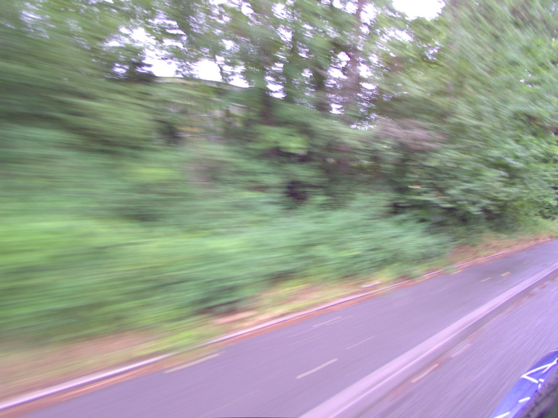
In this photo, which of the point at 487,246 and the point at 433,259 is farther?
the point at 487,246

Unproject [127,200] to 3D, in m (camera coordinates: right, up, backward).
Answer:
(-2.04, 0.11, -4.53)

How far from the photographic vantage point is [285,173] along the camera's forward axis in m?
8.21

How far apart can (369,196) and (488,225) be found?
23.5 feet

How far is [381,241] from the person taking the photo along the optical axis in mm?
6006

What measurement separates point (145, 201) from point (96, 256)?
105 cm

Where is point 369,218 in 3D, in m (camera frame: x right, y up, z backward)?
(1.87, -0.20, -7.37)

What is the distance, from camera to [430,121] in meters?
10.3

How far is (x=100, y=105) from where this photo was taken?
4085 mm

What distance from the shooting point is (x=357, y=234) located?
6.16 m

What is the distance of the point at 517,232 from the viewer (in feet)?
43.8

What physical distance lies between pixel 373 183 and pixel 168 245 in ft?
18.9

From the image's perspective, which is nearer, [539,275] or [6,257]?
[6,257]

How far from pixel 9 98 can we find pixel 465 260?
9.20 meters

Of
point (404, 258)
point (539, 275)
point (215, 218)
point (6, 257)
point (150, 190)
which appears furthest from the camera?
point (539, 275)

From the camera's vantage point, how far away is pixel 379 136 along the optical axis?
8118 millimetres

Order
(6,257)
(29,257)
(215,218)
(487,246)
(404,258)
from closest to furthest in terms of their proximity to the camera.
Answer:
(6,257)
(29,257)
(215,218)
(404,258)
(487,246)

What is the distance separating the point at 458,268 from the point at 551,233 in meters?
10.7

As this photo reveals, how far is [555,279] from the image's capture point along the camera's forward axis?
7433 mm

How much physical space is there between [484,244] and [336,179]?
498cm

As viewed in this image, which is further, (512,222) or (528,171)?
(512,222)

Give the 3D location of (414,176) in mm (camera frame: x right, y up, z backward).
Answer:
(3228, 756, -8498)

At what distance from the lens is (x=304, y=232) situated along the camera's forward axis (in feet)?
19.3
